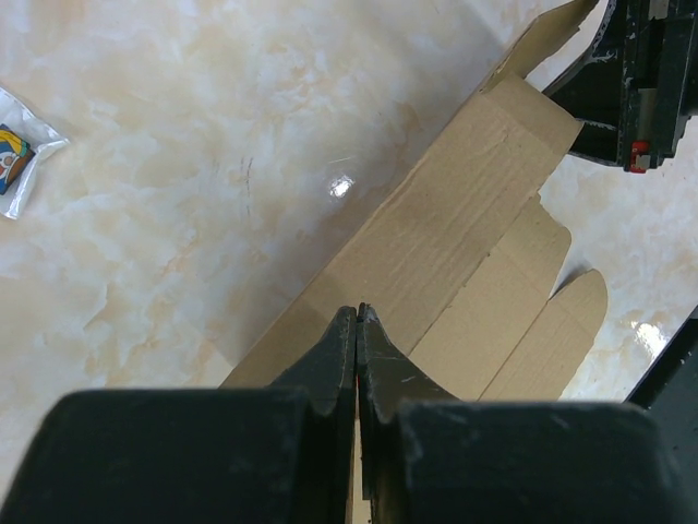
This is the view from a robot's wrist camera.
Is the cardboard at pixel 466,204 to the gripper's left or to its right?
[a] left
[b] right
[b]
Which side would I find the little plastic packet at pixel 27,139 on relative to my fingers, left or right?
[a] left
[b] right
[a]
How far forward of the tool tip is the little plastic packet at pixel 27,139, along the tool axis?
[a] 10 centimetres
[b] 7 centimetres
[a]
How far does the arm still need to advance before the fingertips are even with the cardboard at pixel 466,204?
[a] 6 centimetres
[b] 4 centimetres
[a]
